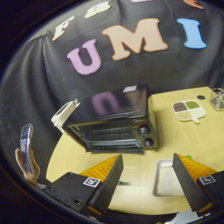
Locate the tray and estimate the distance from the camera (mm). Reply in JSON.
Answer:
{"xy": [164, 182], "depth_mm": 205}

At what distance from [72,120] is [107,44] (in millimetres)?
571

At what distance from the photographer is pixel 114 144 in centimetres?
37.7

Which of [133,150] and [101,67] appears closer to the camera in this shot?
[133,150]

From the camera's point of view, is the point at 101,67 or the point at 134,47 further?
the point at 101,67

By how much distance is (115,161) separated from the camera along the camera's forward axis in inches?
4.78

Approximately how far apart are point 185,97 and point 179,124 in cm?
26.3

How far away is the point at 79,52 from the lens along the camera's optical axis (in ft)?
2.094

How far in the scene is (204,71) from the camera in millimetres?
429

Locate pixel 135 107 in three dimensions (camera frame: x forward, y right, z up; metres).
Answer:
(0.266, 0.063, 0.014)

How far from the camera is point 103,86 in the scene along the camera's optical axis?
2.614ft

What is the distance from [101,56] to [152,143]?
67.9 cm

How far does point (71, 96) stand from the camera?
951 millimetres

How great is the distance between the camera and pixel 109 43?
53.1 centimetres

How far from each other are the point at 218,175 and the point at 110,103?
33.3 cm

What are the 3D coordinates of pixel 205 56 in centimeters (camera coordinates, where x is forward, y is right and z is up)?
(35.1, 55.5, 46.1)

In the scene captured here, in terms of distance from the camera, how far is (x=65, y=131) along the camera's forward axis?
0.359m
